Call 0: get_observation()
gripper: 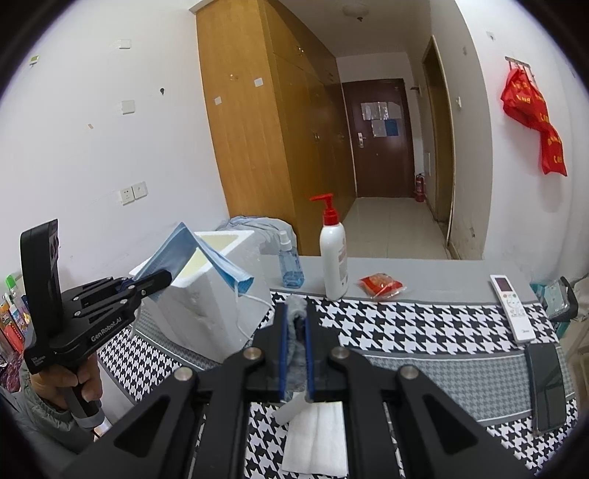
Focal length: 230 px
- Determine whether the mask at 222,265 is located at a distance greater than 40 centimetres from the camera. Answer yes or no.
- no
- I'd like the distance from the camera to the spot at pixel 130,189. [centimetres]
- The spot at pixel 130,189 lies at roughly 97.1 centimetres from the camera.
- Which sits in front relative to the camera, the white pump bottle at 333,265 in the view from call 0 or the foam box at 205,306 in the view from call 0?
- Checking the white pump bottle at 333,265 in the view from call 0 against the foam box at 205,306 in the view from call 0, the one with less depth is the foam box.
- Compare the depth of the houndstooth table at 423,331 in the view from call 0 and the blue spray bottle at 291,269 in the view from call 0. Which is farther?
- Of the houndstooth table at 423,331 in the view from call 0 and the blue spray bottle at 291,269 in the view from call 0, the camera is farther from the blue spray bottle.
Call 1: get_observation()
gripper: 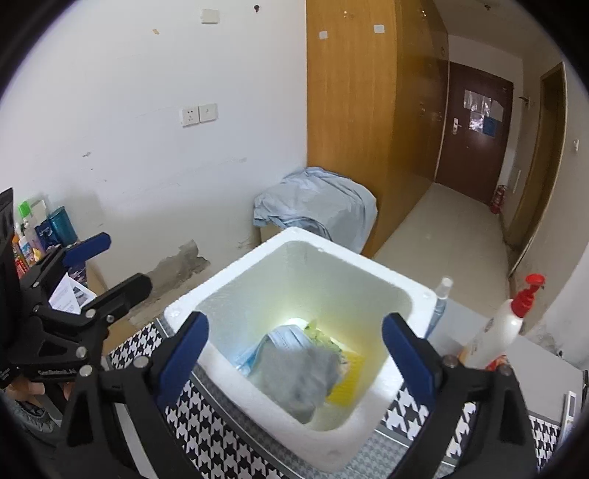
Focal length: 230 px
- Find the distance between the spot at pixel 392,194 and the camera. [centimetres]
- Seen from the camera, the spot at pixel 392,194 lies at a depth of 139.9 centimetres.
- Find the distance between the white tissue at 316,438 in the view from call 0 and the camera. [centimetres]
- The white tissue at 316,438 in the view from call 0 is at a depth of 19.5 centimetres.
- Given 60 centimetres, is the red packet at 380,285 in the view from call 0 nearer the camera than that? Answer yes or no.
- yes
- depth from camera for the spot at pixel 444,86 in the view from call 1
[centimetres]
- The z-distance from the camera to the spot at pixel 444,86 in the view from call 1 is 189.8 centimetres.
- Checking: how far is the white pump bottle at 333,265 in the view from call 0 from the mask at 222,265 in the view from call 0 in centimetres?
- distance from the white pump bottle at 333,265 in the view from call 0 to the mask at 222,265 in the view from call 0 is roughly 22.7 centimetres
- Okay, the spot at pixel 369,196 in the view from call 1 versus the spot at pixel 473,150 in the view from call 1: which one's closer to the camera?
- Looking at the spot at pixel 369,196 in the view from call 1 and the spot at pixel 473,150 in the view from call 1, the camera sits closer to the spot at pixel 369,196 in the view from call 1.
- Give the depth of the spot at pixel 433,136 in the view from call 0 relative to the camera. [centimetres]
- Along the camera's viewing axis, the spot at pixel 433,136 in the view from call 0 is 200.5 centimetres out.
